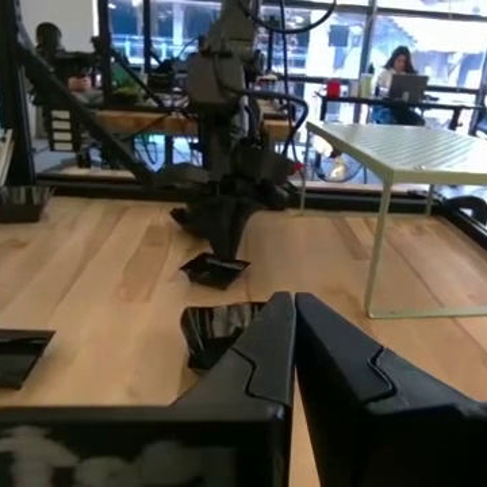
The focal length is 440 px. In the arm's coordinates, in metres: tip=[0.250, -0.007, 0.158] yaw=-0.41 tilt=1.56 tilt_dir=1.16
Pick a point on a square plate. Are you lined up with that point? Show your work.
Square plate: at (214, 272)
Spot straight below the gripper: below the image
Error right in the image ≈ -0.059 m
Error up in the image ≈ 0.361 m
Image right, in the arm's axes = (cos(yaw), sin(yaw)) = (cos(-0.41), sin(-0.41)) = (0.917, -0.399)
Image up, in the arm's axes = (-sin(yaw), cos(yaw)) = (0.399, 0.917)
Move = error right × image right + error up × image up = -0.059 × (0.917, -0.399) + 0.361 × (0.399, 0.917) = (0.090, 0.355) m
Target = tip + move = (0.250, -0.007) + (0.090, 0.355) = (0.340, 0.348) m
Length of the move = √(0.090² + 0.355²) = 0.366 m
Lined up (within 0.02 m)? 0.366 ≥ 0.02, so no
